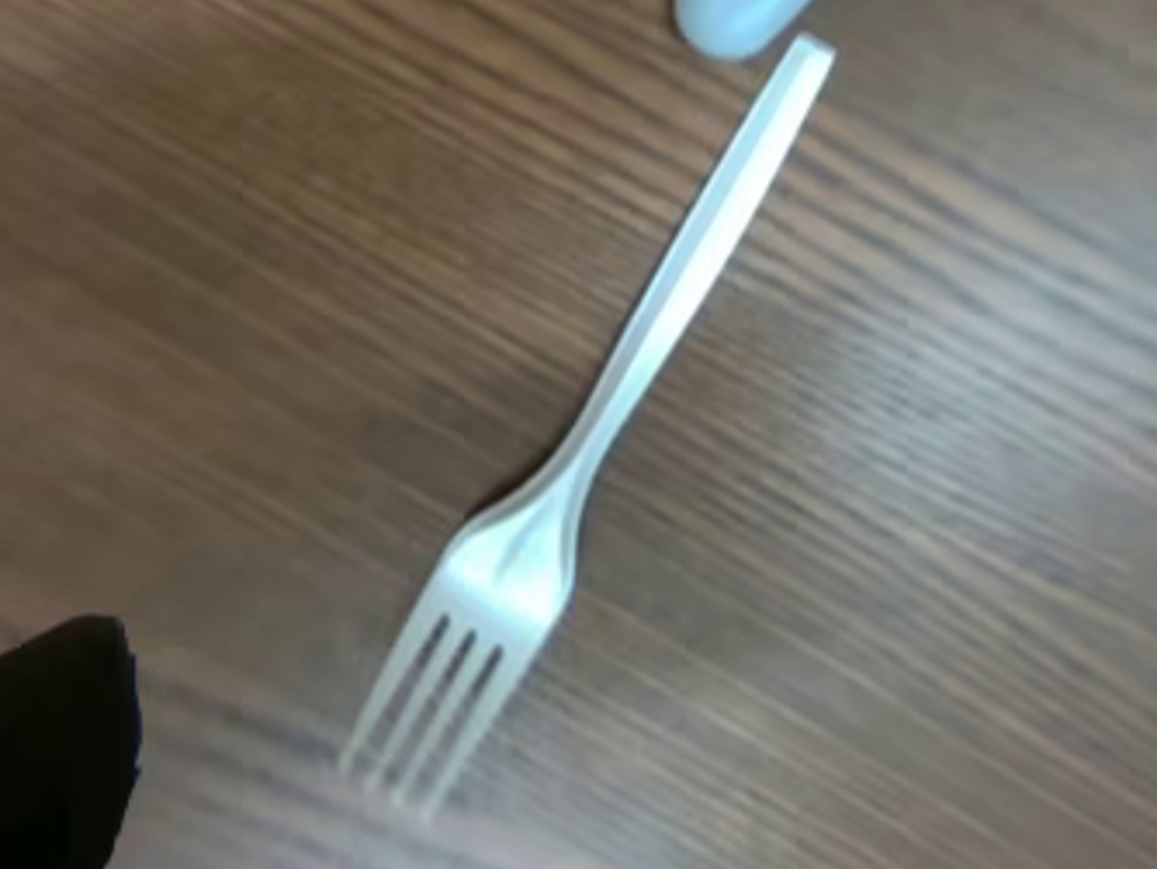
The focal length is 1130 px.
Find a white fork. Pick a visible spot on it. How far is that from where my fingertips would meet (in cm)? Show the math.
Where the fingertips would meet: pixel (679, 676), depth: about 9.5 cm
White fork: pixel (497, 590), depth: about 22.8 cm
Ahead = object depth - fingertip depth = 22.8 - 9.5 = 13.3 cm
Right of the fingertips: about -3.8 cm
Down from the fingertips: about 3.0 cm
Straight-line distance = sqrt(ahead^2 + right^2 + down^2) = sqrt(13.3^2 + (-3.8)^2 + 3.0^2) = 14.2 cm
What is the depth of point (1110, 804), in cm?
23.4
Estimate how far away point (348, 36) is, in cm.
22.8
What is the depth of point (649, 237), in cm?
23.0
